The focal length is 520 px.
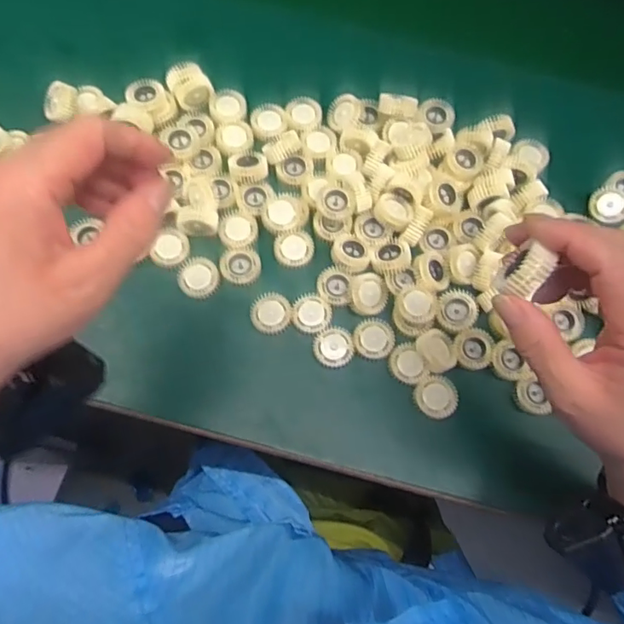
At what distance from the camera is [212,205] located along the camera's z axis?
404mm

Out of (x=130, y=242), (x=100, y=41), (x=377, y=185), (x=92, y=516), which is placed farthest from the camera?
(x=100, y=41)

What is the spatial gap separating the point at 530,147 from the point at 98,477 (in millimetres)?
933

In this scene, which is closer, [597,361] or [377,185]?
[597,361]

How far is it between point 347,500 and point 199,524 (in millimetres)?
143

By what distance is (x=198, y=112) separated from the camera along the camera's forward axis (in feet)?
1.422

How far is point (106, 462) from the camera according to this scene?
100.5 centimetres

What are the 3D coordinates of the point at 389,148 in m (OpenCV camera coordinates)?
(0.064, -0.135, 0.430)

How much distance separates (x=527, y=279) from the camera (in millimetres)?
259

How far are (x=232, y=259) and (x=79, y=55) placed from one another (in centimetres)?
23.5

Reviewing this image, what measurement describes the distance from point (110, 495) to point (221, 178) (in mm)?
811

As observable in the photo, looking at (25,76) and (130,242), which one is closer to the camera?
(130,242)

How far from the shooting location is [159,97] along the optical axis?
42.9 cm

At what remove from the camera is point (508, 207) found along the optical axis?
41.8cm

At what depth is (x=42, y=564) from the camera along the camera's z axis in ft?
0.844

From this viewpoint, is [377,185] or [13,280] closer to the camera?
[13,280]

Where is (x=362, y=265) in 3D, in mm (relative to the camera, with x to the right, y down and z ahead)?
(40, -36, 409)

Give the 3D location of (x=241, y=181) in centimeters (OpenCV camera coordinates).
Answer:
(-5.7, -10.6, 42.2)

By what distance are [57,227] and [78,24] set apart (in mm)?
358

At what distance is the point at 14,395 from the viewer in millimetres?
241

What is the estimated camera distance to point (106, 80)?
459 mm

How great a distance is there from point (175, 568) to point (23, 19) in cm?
46.0

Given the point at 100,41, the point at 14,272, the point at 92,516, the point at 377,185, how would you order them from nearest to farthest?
the point at 14,272
the point at 92,516
the point at 377,185
the point at 100,41
